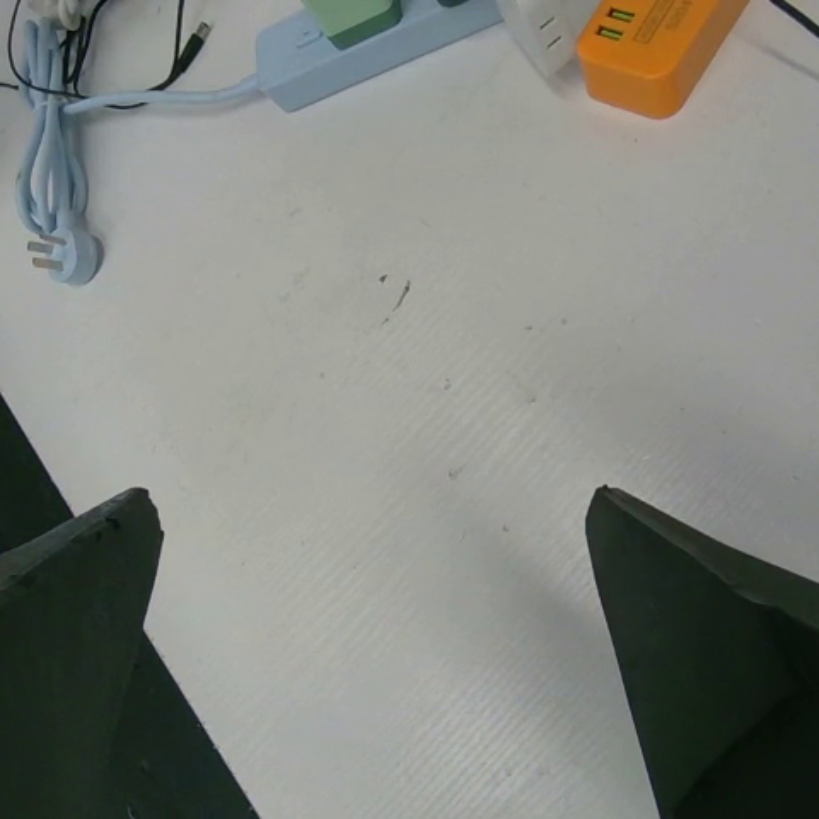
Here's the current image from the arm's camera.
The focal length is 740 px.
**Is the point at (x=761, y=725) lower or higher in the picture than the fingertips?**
lower

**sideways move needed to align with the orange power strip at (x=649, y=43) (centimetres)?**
11.4 centimetres to the right

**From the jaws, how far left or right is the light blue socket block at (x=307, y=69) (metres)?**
0.040 metres to the left

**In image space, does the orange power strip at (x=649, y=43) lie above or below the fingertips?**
above

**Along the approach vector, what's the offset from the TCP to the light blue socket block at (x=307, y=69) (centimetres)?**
32.4 centimetres

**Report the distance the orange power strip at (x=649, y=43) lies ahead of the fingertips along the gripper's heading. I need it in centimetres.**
23.7 centimetres

